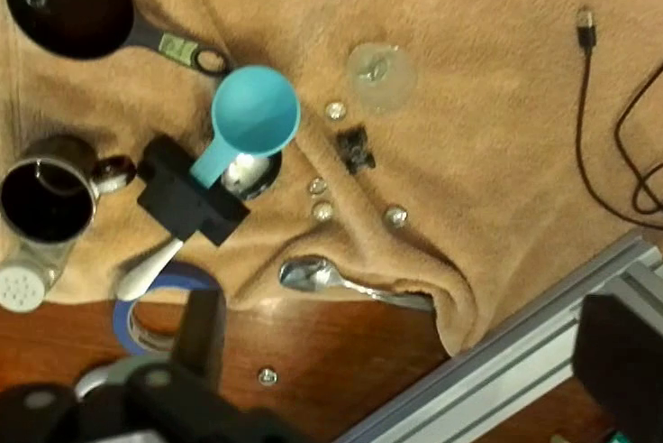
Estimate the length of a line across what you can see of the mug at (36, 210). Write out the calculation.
Actual span ≈ 6.9 cm
Opposite edges: (0, 184), (75, 239)
Apparent span = sqrt((75 - 0)^2 + (239 - 184)^2) = 93 px
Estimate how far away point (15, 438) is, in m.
0.10
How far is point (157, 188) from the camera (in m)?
0.54
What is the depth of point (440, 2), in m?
0.55
